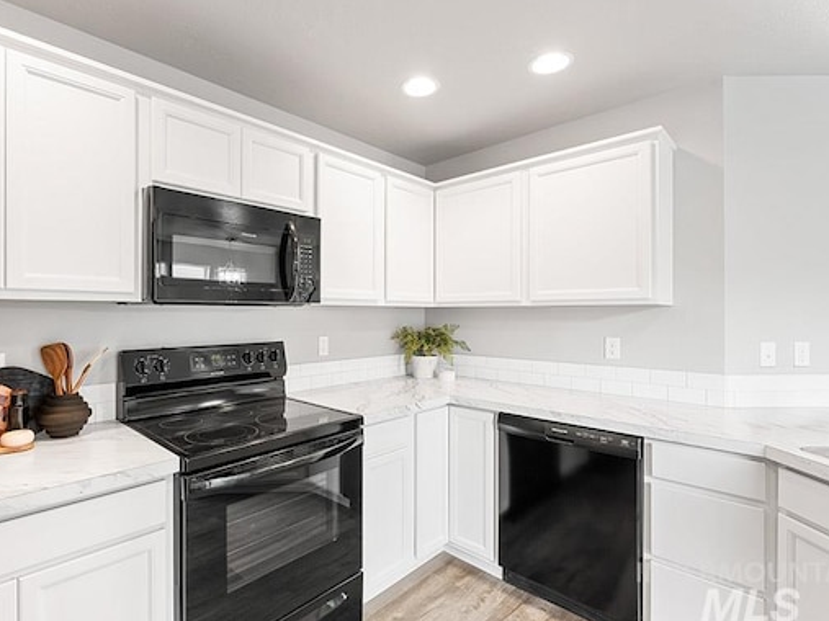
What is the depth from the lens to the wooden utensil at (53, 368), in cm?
179.7
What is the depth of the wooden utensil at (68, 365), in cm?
181.2
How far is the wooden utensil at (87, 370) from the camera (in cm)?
182.6
